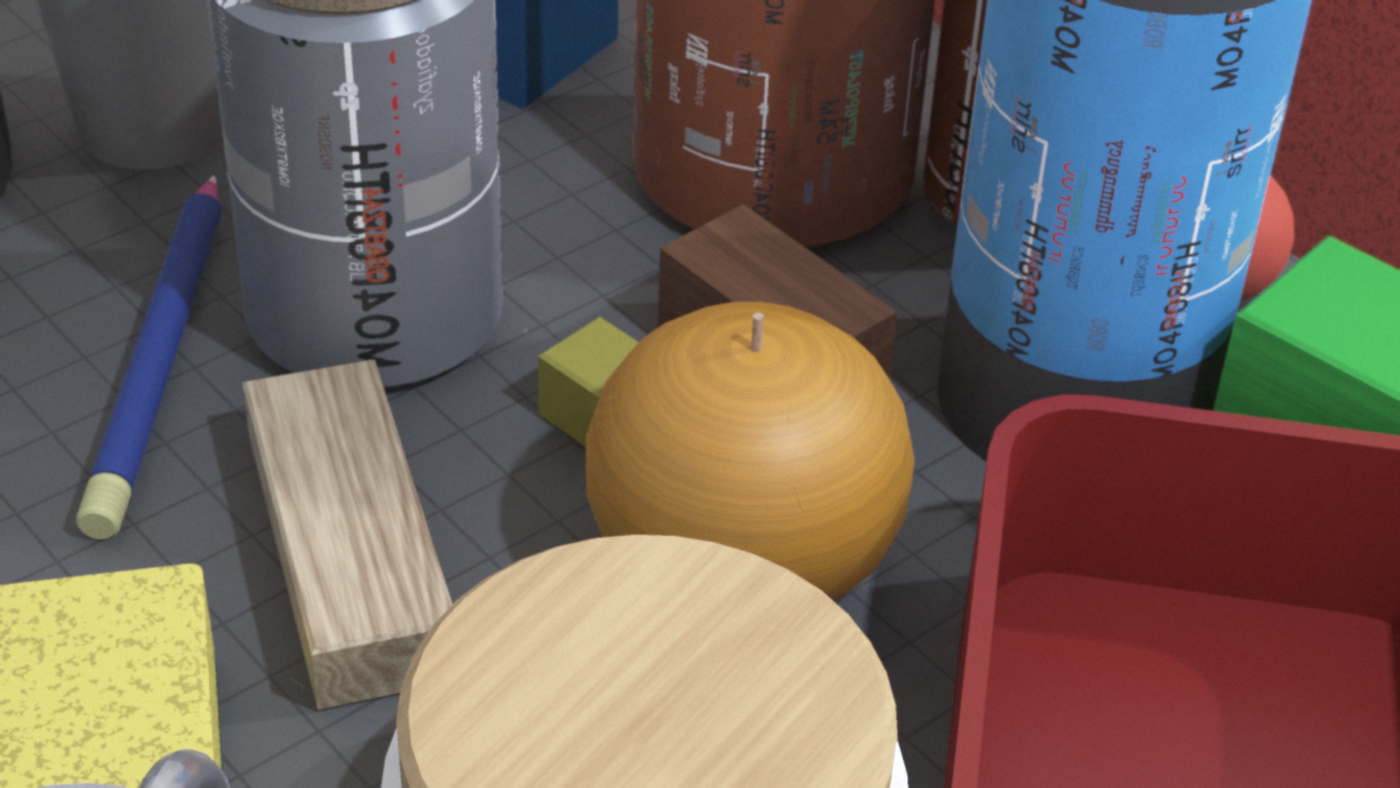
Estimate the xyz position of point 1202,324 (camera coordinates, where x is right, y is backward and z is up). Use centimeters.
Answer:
(12.8, -61.1, 1.8)

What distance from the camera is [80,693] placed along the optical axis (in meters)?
0.53

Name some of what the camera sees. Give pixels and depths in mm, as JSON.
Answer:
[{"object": "marker", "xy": [150, 367], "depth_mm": 650}]

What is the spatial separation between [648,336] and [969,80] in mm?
153

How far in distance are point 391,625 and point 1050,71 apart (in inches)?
7.97

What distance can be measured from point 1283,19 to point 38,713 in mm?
321

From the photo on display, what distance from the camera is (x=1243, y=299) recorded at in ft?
2.26

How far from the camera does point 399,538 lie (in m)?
0.59

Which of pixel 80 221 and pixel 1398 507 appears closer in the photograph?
pixel 1398 507

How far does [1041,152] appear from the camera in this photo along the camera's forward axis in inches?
22.78

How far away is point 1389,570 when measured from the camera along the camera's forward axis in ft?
1.95

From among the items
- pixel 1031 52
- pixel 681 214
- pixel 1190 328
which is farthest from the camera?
pixel 681 214

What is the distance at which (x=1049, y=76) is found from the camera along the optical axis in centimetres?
56.5

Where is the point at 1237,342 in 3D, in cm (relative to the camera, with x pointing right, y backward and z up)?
(13.5, -60.6, 1.3)

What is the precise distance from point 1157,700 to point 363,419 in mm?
212

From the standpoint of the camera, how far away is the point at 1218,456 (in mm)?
580

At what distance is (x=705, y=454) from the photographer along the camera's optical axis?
1.817 feet

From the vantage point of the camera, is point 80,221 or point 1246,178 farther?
point 80,221
